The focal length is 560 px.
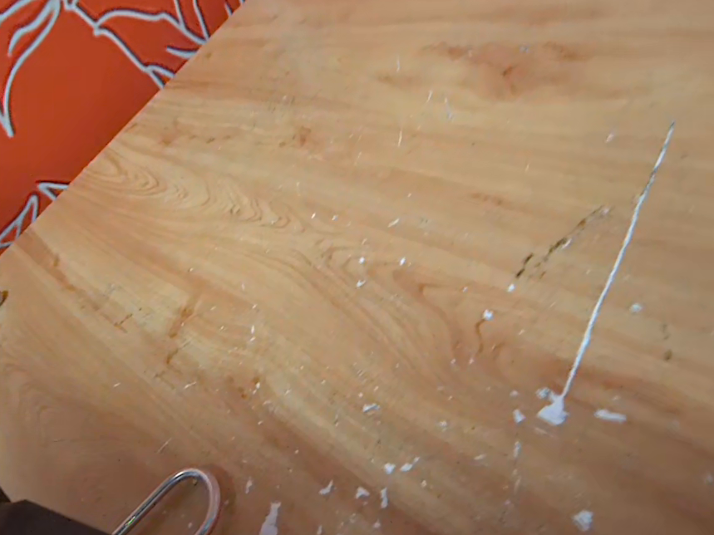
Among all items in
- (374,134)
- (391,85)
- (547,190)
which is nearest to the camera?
(547,190)

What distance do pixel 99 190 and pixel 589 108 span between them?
45.5 cm

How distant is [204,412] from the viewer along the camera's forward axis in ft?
1.079

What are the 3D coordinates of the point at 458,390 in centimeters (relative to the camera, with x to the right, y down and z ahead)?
(4.6, 5.6, 28.6)

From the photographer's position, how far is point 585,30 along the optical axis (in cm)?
42.2

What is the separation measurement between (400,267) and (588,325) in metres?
0.105

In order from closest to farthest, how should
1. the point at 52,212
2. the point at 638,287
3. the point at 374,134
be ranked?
the point at 638,287, the point at 374,134, the point at 52,212

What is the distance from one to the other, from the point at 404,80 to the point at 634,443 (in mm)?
310

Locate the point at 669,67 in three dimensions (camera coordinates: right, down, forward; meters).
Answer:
(0.176, -0.109, 0.372)

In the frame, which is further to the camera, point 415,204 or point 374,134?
point 374,134

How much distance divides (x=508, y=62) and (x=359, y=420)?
0.274 metres

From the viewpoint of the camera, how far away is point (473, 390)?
0.283 metres

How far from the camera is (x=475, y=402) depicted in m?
0.279

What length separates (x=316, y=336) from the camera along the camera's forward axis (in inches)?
13.28

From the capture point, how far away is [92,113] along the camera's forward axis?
658 mm

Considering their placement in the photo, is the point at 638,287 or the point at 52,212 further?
the point at 52,212

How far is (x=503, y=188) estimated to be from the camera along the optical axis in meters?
0.358

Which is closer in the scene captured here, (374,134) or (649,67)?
(649,67)

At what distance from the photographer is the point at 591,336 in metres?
0.282

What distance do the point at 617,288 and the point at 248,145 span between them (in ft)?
1.066

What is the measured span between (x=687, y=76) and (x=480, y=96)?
4.57 inches

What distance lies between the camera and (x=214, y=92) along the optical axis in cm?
59.8

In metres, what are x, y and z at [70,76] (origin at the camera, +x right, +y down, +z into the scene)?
(-0.347, -0.217, 0.626)
